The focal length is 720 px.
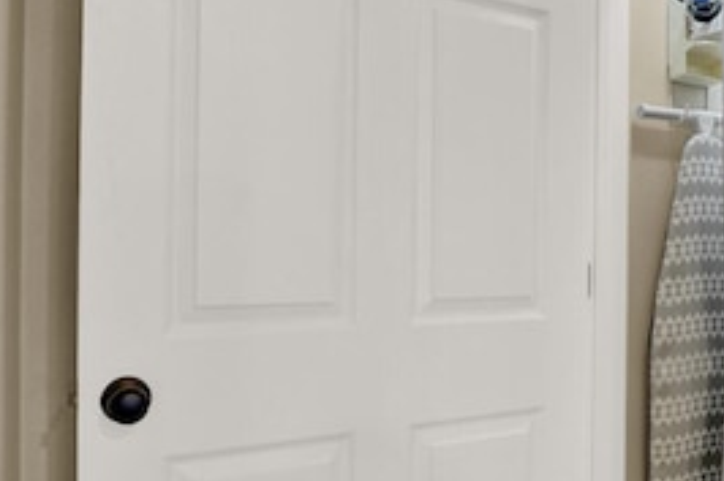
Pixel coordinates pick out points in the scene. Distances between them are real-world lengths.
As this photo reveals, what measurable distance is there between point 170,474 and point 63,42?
72 centimetres

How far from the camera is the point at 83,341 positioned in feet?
3.83

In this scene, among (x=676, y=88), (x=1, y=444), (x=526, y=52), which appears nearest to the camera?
(x=1, y=444)

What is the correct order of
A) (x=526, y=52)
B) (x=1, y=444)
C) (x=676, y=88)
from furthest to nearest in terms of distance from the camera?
1. (x=676, y=88)
2. (x=526, y=52)
3. (x=1, y=444)

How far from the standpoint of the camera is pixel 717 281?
162 cm

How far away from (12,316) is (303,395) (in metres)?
0.45

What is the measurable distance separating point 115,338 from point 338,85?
0.54 meters

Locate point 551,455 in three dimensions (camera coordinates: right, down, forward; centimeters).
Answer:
(40, 45, 144)

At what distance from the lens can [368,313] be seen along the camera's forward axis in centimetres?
130

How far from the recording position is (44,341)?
1278 millimetres

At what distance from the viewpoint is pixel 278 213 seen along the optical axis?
4.13 feet

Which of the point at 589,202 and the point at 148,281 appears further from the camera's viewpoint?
the point at 589,202

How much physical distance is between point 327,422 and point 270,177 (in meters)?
0.43

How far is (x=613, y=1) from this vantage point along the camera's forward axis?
1515 millimetres

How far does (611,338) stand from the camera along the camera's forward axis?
1510mm

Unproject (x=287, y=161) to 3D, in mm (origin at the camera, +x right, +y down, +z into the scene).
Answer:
(-113, -134, 1262)

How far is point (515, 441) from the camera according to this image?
142cm

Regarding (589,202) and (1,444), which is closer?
(1,444)

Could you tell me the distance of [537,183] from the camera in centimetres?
143

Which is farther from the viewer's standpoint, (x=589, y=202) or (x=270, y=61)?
(x=589, y=202)

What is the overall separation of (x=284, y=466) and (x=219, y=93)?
63cm

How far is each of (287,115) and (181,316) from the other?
14.5 inches

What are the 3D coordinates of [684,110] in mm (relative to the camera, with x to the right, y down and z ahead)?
(806, -328, 1664)
